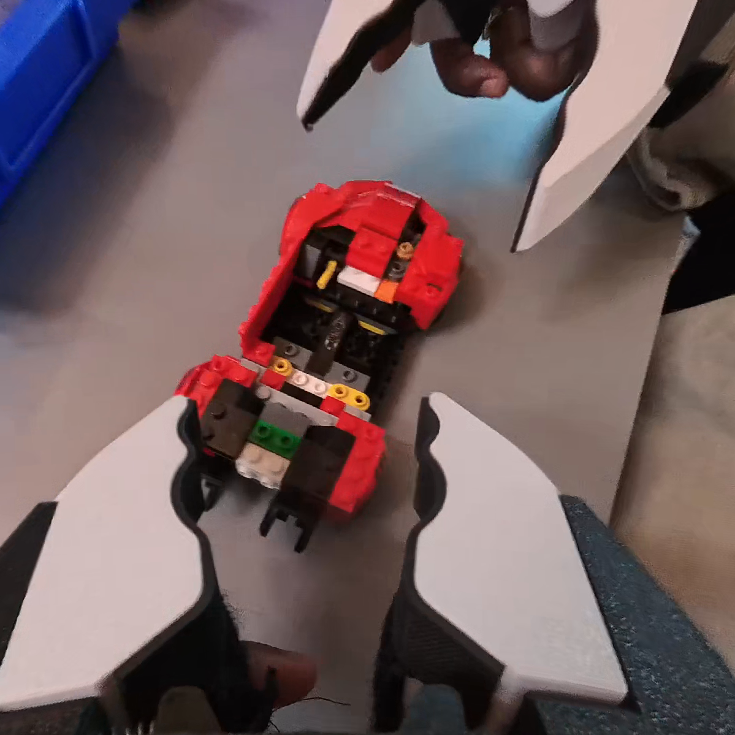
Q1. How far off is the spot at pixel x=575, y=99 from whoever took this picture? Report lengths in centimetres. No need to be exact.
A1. Maybe 17 cm.

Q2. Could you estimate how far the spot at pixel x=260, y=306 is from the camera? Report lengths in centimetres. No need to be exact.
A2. Maybe 18 cm.

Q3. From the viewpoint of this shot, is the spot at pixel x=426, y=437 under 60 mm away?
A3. no

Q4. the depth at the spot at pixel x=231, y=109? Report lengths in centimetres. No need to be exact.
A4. It's roughly 26 cm from the lens.

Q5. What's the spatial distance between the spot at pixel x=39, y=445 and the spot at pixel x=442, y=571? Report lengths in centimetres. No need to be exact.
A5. It comes to 16 cm.

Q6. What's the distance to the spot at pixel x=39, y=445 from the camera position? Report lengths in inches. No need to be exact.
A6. 6 in from the camera.

